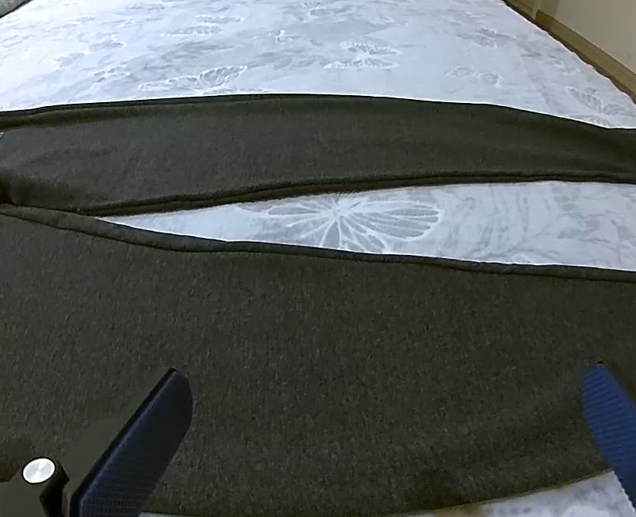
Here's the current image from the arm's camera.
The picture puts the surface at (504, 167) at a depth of 15 in.
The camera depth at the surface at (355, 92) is 19 in.
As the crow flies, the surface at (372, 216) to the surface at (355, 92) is 9 in.
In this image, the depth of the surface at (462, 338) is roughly 10 in.
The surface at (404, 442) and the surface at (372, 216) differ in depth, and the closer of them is the surface at (404, 442).
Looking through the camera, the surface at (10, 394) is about 8 in away.
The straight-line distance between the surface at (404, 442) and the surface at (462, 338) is 3 in.
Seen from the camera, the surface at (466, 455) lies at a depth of 8 in.
